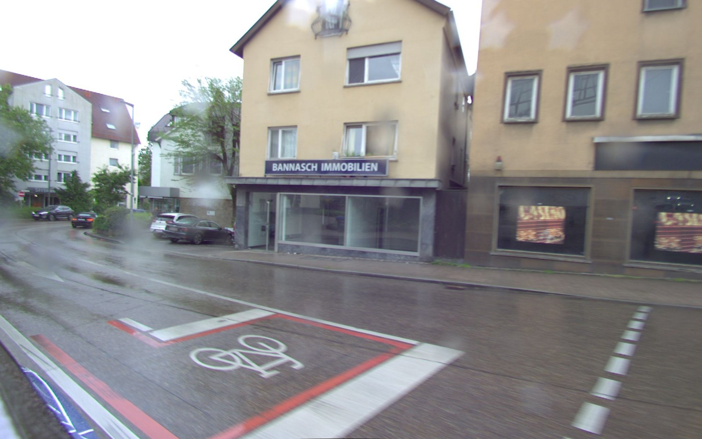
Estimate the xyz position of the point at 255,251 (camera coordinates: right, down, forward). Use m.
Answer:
(-3.94, 1.42, 15.93)

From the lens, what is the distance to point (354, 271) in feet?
34.0

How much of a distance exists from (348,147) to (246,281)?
7.07 m

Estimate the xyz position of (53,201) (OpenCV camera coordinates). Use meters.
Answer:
(-39.78, -2.26, 49.73)

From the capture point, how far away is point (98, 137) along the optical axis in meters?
53.3

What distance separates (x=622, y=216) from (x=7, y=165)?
5273cm

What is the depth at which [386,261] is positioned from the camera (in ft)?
43.3

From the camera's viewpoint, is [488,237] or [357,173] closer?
[488,237]

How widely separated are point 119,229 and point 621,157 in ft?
83.0

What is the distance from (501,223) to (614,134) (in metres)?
3.89

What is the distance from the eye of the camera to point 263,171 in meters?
15.5

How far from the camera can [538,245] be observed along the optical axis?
11392 millimetres

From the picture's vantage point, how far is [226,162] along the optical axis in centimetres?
2423

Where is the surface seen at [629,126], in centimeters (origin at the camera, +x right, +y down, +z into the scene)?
(800, -251, 1028)

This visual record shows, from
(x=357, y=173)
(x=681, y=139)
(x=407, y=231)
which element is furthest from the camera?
(x=407, y=231)

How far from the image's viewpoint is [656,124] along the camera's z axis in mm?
10047

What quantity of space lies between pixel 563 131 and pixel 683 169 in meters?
3.04

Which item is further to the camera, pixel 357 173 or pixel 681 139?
pixel 357 173

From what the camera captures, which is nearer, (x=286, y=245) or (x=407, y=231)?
(x=286, y=245)

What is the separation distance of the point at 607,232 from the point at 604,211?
1.99 feet

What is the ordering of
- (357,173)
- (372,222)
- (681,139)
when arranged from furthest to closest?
(372,222), (357,173), (681,139)

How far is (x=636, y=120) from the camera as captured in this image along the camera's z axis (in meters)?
10.2

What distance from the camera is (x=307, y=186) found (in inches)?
546
